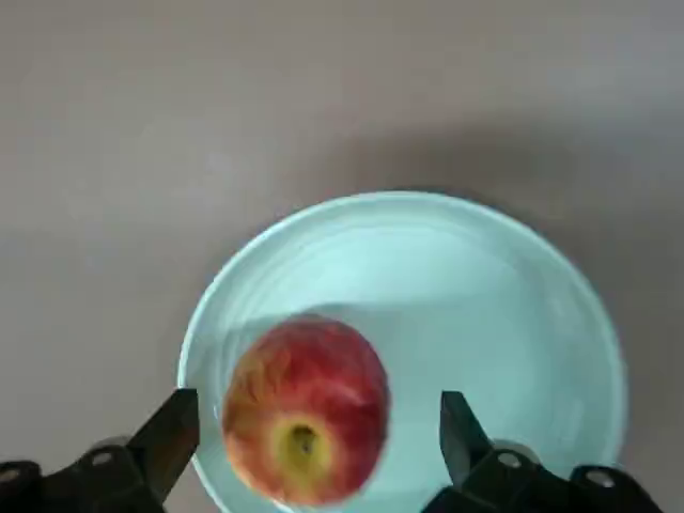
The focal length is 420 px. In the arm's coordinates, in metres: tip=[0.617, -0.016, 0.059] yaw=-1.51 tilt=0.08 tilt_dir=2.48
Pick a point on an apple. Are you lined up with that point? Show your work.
Apple: pixel (307, 403)
Going straight down, the gripper lands at: (321, 396)
Offset right in the image ≈ -0.004 m
Offset up in the image ≈ 0.003 m
Image right, in the arm's axes = (cos(yaw), sin(yaw)) = (cos(-1.51), sin(-1.51)) = (0.061, -0.998)
Image up, in the arm's axes = (-sin(yaw), cos(yaw)) = (0.998, 0.061)
Move = offset right · image right + offset up · image up = -0.004 · (0.061, -0.998) + 0.003 · (0.998, 0.061) = (0.003, 0.004) m
Target = tip + move = (0.617, -0.016) + (0.003, 0.004) = (0.620, -0.012) m
Length of the move = √(0.003² + 0.004²) = 0.005 m
Lined up (within 0.02 m)? 0.005 < 0.02, so yes
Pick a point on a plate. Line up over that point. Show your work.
Plate: pixel (468, 305)
Going straight down, the gripper lands at: (321, 396)
Offset right in the image ≈ 0.064 m
Offset up in the image ≈ 0.023 m
Image right, in the arm's axes = (cos(yaw), sin(yaw)) = (cos(-1.51), sin(-1.51)) = (0.061, -0.998)
Image up, in the arm's axes = (-sin(yaw), cos(yaw)) = (0.998, 0.061)
Move = offset right · image right + offset up · image up = 0.064 · (0.061, -0.998) + 0.023 · (0.998, 0.061) = (0.027, -0.062) m
Target = tip + move = (0.617, -0.016) + (0.027, -0.062) = (0.644, -0.078) m
Length of the move = √(0.027² + (-0.062)²) = 0.068 m
Already lined up (within 0.02 m)? 0.068 ≥ 0.02, so no
